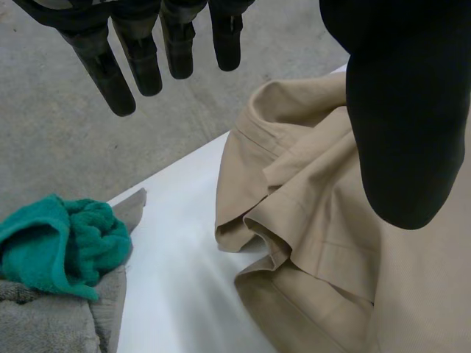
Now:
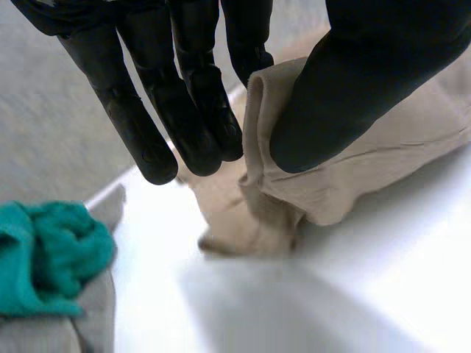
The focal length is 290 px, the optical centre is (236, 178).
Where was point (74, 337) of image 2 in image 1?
[91, 319]
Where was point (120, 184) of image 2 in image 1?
[143, 190]
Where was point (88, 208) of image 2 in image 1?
[113, 209]
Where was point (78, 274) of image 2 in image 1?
[98, 266]
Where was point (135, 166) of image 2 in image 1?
[158, 173]
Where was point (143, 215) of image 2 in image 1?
[160, 221]
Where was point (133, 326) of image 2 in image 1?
[138, 318]
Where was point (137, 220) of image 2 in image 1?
[154, 225]
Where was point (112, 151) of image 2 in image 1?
[139, 158]
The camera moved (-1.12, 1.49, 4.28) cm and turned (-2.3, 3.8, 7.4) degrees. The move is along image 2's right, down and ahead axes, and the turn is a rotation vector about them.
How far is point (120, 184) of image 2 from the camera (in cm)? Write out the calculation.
Same point in image 1: (143, 190)
Lens distortion: small
Without the rotation = (143, 190) rotated by (2.3, -3.8, -7.4) degrees = (123, 192)
Shift in y = 192 - 184 = 8 px, too small to triangulate
Estimated depth: about 56.7 cm
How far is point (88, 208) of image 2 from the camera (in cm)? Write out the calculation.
Same point in image 1: (113, 209)
Lens distortion: small
Without the rotation = (113, 209) rotated by (2.3, -3.8, -7.4) degrees = (95, 215)
Shift in x = 95 - 88 = 7 px, too small to triangulate
Estimated depth: about 56.8 cm
